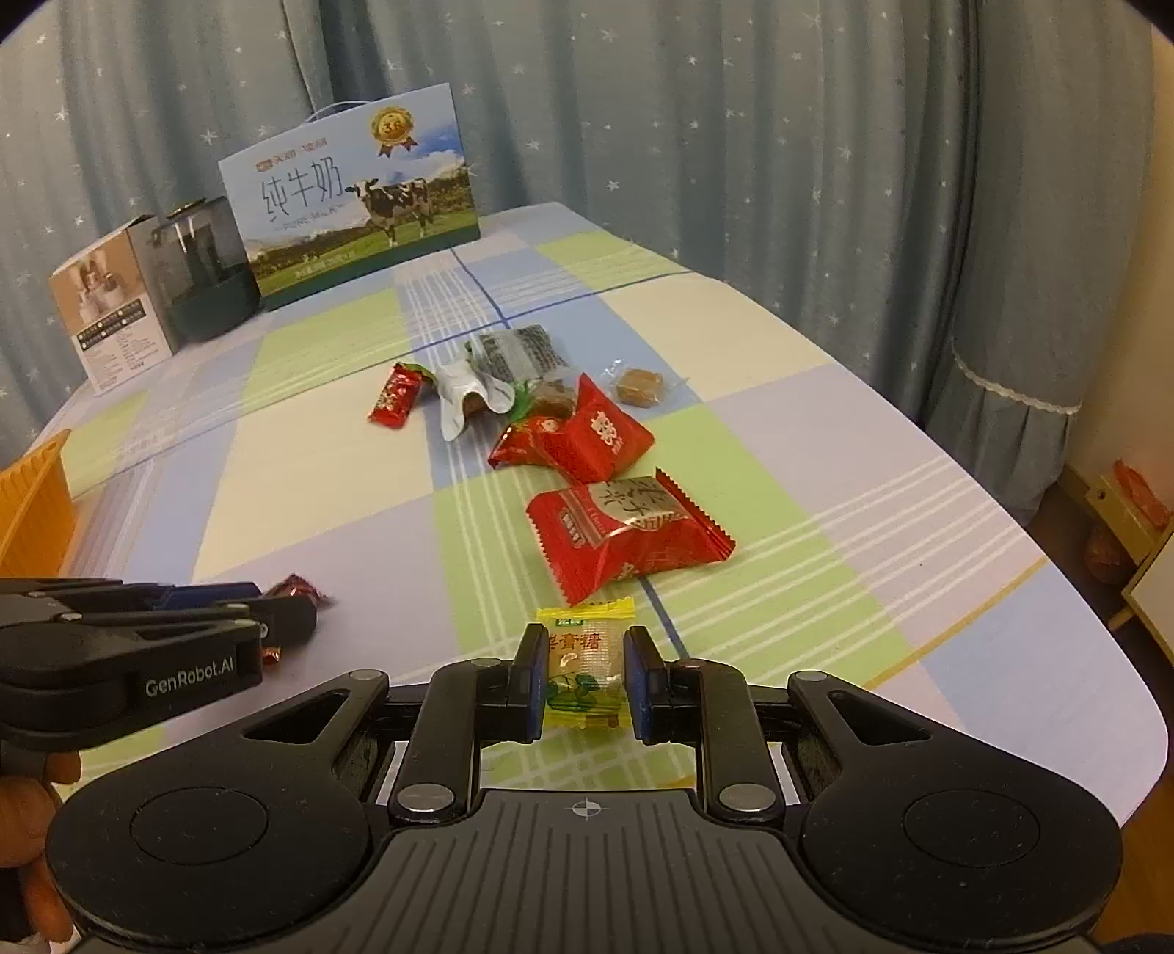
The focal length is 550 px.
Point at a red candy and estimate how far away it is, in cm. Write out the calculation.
Pixel: (601, 534)
Endpoints: (617, 481), (644, 573)
Size in the image = sqrt((644 - 617)^2 + (573 - 481)^2) = 96 px
True size ≈ 3.5 cm
Depth = focal length * true size / size in the image = 550 * 3.5 / 96 = 20.1 cm
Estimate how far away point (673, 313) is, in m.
0.377
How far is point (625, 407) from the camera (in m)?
0.299
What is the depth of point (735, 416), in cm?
28.1
